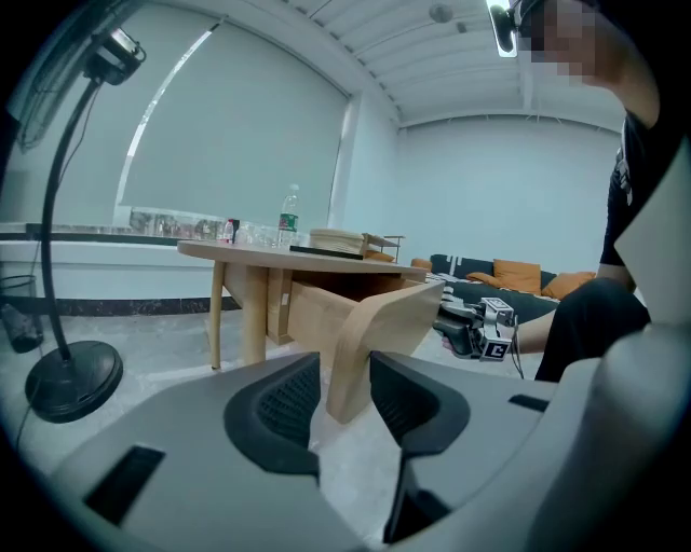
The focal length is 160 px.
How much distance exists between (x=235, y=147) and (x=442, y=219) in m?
2.484

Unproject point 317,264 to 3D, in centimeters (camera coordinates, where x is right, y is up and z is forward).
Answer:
(-3.2, 0.9, 19.9)

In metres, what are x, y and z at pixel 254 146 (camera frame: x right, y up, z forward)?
(-0.749, 1.059, 1.063)

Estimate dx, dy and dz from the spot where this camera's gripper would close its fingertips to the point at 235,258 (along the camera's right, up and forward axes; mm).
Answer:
(-129, 69, 54)

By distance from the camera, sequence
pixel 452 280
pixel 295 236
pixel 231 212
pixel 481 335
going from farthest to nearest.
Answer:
pixel 452 280 > pixel 231 212 > pixel 295 236 > pixel 481 335

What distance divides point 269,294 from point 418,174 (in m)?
2.830

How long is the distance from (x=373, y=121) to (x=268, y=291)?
2667mm

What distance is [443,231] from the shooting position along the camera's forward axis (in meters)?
2.028

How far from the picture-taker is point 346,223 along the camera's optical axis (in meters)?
1.731

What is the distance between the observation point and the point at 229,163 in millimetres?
968

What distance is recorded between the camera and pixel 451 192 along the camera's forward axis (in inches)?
75.69

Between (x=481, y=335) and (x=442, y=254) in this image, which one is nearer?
(x=481, y=335)

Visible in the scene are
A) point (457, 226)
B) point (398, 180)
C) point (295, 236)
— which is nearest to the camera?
point (295, 236)

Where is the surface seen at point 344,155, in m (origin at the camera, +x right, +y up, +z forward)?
(0.014, 1.370, 1.680)

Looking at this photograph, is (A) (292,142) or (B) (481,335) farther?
(A) (292,142)

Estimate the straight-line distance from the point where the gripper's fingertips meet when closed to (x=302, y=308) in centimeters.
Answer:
11.3

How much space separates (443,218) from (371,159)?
4.146ft

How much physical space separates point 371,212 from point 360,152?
30.12 inches

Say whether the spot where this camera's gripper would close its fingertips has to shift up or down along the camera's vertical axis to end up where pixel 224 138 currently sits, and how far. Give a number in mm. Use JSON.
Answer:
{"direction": "up", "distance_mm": 1087}

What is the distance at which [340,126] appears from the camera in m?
1.664

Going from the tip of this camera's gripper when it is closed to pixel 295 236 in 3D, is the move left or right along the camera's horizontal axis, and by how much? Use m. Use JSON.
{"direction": "left", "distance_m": 0.182}

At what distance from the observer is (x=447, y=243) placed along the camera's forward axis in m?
1.995

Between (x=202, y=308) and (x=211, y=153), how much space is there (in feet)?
3.687

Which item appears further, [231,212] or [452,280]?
[452,280]

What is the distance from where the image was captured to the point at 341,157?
5.607 feet

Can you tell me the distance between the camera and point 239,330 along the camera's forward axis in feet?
2.725

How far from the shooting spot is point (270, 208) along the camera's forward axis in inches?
51.73
